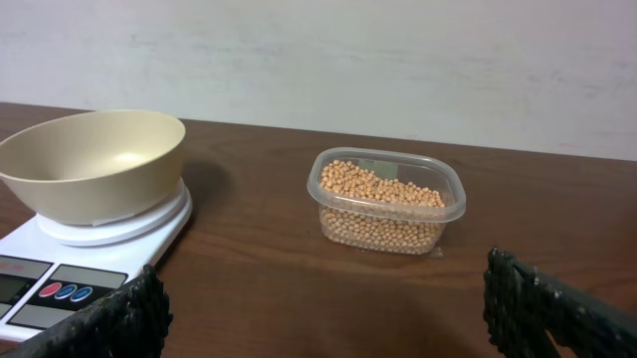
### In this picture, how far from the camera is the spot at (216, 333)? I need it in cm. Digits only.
25.9

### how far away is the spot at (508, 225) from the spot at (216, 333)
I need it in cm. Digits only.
35.4

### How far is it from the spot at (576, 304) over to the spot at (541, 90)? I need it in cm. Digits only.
59.4

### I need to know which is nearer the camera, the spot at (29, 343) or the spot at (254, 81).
spot at (29, 343)

